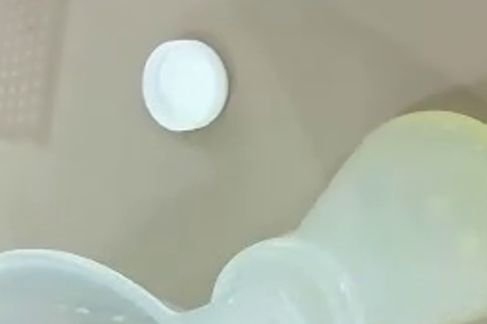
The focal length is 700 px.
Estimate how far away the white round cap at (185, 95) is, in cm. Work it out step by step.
True span ≈ 5.3 cm
Edges: (185, 41), (185, 131)
Span in pixels = 131 - 41 = 90 px
Depth = focal length × true span / span in pixels = 700 × 5.3 / 90 = 41.2 cm
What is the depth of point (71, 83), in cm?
45.2
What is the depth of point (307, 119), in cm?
36.5
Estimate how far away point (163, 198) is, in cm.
43.3
